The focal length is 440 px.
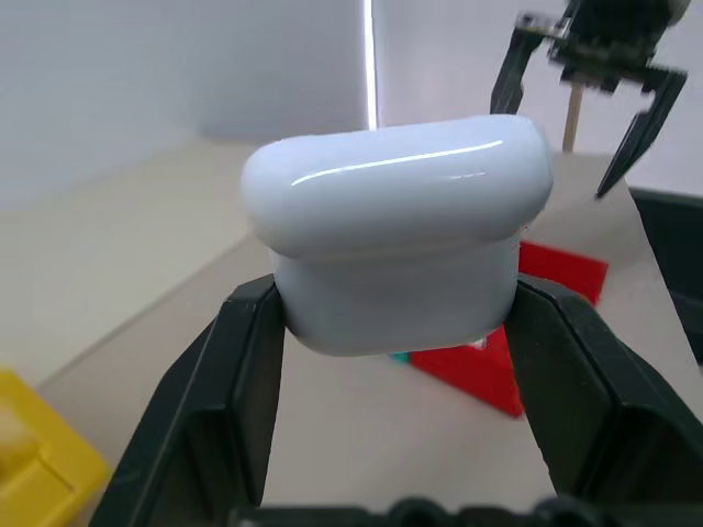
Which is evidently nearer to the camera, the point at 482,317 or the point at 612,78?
the point at 482,317

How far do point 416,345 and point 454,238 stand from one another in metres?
0.030

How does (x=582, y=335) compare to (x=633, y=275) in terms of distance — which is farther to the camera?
(x=633, y=275)

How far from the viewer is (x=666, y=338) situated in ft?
0.892

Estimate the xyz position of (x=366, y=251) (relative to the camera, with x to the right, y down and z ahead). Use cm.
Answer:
(0.3, -0.2, 7.6)

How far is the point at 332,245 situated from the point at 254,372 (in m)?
0.024

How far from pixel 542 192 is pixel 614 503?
0.160 ft

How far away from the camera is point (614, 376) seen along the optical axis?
62mm

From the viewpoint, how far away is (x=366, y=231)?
0.072 metres

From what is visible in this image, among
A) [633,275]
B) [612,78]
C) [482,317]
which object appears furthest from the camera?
[633,275]

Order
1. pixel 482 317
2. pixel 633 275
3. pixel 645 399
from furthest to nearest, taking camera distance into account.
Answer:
1. pixel 633 275
2. pixel 482 317
3. pixel 645 399

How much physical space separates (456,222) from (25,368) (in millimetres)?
340

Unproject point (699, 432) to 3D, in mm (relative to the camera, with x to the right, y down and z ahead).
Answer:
(46, 22, 57)

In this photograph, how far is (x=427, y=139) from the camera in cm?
7.2

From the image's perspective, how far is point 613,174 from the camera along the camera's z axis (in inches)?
9.36

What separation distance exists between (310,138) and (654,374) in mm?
65

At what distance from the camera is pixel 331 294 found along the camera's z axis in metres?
0.085

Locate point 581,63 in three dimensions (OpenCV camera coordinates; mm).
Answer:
(131, -114, 243)

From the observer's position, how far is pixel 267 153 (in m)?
0.073

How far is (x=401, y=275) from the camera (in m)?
0.083

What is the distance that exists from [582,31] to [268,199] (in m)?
0.244

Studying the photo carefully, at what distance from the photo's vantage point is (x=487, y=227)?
7.2 centimetres

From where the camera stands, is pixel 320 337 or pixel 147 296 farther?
pixel 147 296
